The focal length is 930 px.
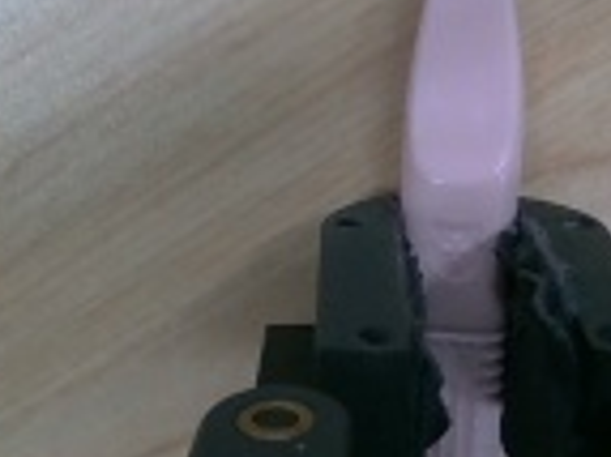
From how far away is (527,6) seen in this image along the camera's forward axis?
0.100 m

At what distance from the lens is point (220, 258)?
0.107 m

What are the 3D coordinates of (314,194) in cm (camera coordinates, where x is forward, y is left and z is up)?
(10.5, -0.1, 0.4)

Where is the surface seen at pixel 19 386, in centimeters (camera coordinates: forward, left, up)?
(10.9, 3.3, -1.8)

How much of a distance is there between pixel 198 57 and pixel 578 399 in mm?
53

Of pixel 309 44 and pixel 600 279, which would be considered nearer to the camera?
pixel 600 279

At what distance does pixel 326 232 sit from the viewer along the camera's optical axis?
94 millimetres

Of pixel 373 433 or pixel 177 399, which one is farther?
pixel 177 399

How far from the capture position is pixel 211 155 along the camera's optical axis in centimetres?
10.4

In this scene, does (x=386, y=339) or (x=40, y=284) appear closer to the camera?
(x=386, y=339)

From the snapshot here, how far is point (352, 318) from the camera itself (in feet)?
0.251

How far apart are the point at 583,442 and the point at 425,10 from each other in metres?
0.047

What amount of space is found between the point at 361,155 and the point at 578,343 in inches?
1.40

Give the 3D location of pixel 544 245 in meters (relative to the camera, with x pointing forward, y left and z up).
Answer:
(0.085, -0.022, -0.002)

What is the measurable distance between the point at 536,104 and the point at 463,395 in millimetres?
34

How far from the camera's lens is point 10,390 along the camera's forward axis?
0.109 m

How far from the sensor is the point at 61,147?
0.337 feet

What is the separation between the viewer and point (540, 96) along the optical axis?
4.06 inches

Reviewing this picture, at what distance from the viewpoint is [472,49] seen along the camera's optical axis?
0.299 feet

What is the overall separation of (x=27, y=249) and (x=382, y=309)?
47 mm
